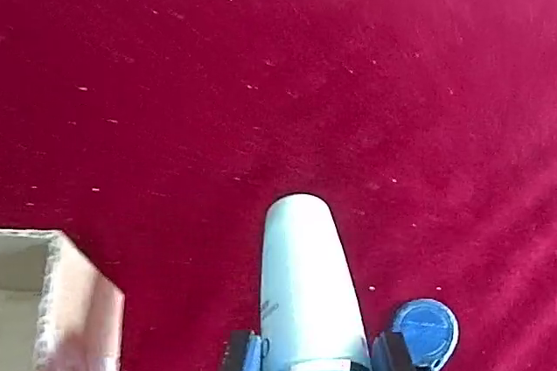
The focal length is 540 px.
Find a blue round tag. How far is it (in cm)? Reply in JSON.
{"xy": [423, 327], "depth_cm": 20.2}
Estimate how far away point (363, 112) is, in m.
0.245
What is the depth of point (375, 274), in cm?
21.5
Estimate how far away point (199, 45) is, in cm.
25.9
